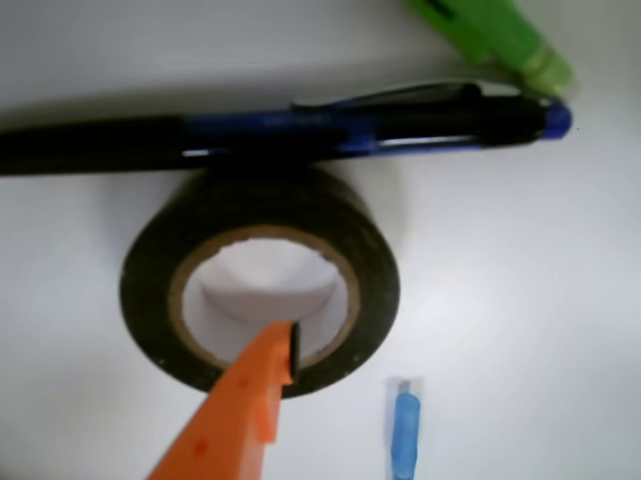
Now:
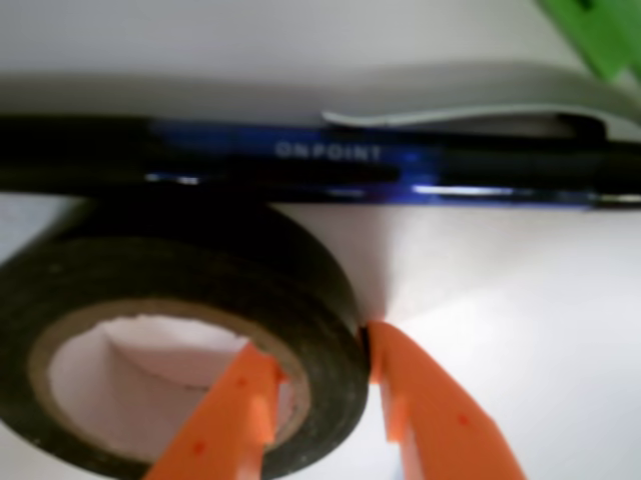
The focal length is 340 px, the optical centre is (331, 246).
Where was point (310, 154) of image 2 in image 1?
[286, 126]
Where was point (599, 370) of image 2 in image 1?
[535, 290]
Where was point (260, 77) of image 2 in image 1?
[247, 79]
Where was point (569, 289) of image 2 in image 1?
[490, 218]
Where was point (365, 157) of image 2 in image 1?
[322, 124]
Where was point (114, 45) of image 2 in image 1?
[155, 67]
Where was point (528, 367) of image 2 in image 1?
[476, 290]
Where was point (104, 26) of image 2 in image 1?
[149, 56]
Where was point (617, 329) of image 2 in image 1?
[538, 250]
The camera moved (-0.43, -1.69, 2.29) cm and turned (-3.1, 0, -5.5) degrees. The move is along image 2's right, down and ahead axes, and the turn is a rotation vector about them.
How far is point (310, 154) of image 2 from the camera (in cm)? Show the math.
Same point in image 1: (286, 126)
Lens distortion: small
Corrected for the turn = (286, 126) rotated by (3.1, 0, 5.5) degrees = (298, 101)
Parallax in y = 101 - 154 = -53 px
Pixels from centre = 101 - 246 = -145 px
Depth = (focal length * move down - pixels from centre * move ahead) / parallax = (340 * (-1.69) - (-145) * 2.29) / (-53) = (-574.6 - (-332.05)) / (-53) = -242.55 / (-53) = 4.6 cm
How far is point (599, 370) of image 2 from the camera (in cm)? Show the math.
Same point in image 1: (535, 290)
Lens distortion: small
Corrected for the turn = (535, 290) rotated by (3.1, 0, 5.5) degrees = (529, 291)
Parallax in y = 291 - 370 = -79 px
Pixels from centre = 291 - 246 = 45 px
Depth = (focal length * move down - pixels from centre * move ahead) / parallax = (340 * (-1.69) - 45 * 2.29) / (-79) = (-574.6 - 103.05) / (-79) = -677.65 / (-79) = 8.6 cm
